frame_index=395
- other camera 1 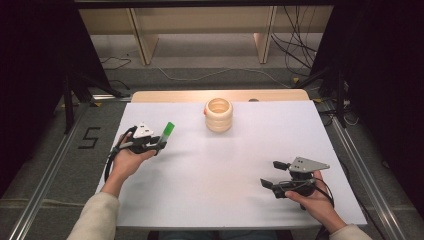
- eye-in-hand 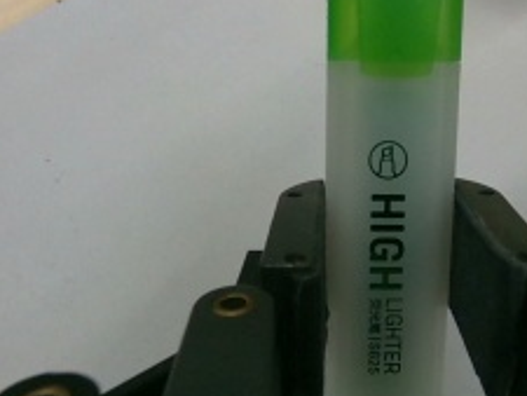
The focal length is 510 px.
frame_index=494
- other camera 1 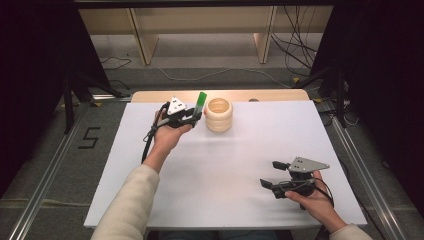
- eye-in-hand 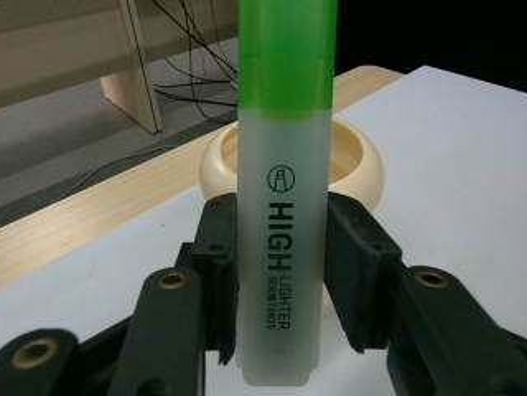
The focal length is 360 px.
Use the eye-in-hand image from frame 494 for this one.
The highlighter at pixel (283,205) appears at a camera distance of 9.1 cm.
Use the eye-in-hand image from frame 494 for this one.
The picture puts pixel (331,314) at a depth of 24.1 cm.
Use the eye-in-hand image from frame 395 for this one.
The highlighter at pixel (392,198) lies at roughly 8.8 cm from the camera.
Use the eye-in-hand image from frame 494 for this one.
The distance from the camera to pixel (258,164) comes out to 8.8 cm.
